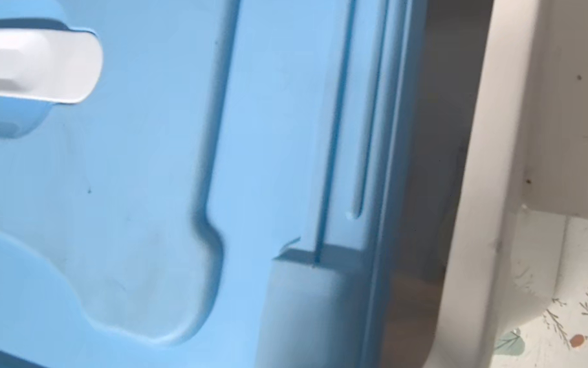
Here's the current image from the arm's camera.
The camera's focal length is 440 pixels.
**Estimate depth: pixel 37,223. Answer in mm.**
178 millimeters or so.

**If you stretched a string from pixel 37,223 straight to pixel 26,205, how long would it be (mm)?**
About 9 millimeters apart.

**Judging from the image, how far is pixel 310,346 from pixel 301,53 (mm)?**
That's roughly 75 millimeters.

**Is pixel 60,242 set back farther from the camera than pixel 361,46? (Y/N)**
Y

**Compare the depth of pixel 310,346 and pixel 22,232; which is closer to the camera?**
That's pixel 310,346.

